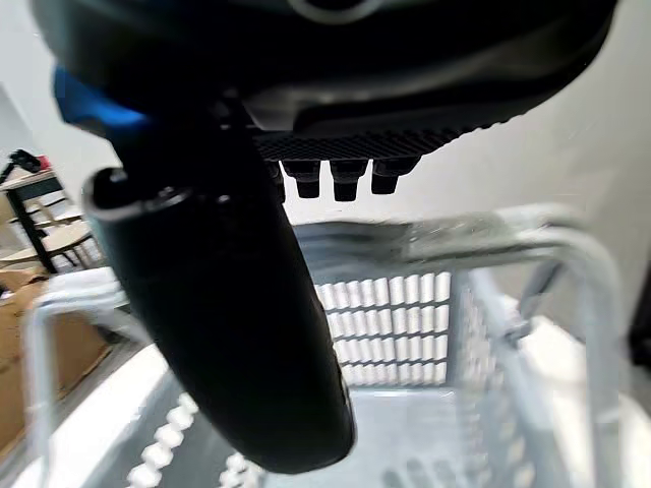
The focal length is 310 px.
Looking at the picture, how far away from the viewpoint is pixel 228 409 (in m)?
0.07

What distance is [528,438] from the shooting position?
148 millimetres

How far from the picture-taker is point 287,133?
0.07m

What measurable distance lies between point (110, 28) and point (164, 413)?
255mm

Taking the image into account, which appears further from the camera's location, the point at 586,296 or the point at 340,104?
the point at 586,296

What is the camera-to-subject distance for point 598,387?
0.472 ft

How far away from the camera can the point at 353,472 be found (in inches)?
12.78

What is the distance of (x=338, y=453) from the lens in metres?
0.09

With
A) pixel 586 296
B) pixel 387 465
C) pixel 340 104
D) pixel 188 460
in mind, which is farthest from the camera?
pixel 387 465

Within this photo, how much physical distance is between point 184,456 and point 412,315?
23.4cm

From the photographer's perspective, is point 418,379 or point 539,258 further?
point 418,379

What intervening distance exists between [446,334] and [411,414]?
0.355 ft

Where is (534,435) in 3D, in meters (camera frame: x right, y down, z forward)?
(0.100, 0.086, 0.146)

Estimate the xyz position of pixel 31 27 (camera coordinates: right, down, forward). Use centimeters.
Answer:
(-52.9, -40.8, 53.6)

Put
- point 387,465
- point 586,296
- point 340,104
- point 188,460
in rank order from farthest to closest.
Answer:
point 387,465 > point 188,460 > point 586,296 > point 340,104

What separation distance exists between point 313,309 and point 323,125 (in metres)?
0.04

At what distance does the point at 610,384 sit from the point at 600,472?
0.05 meters

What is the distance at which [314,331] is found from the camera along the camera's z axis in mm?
66

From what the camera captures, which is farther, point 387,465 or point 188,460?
point 387,465

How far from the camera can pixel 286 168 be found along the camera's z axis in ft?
0.35

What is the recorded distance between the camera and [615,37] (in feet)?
1.49

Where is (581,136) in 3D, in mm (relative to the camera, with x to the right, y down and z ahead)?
(436, -200, 521)

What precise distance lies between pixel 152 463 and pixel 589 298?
0.909 feet
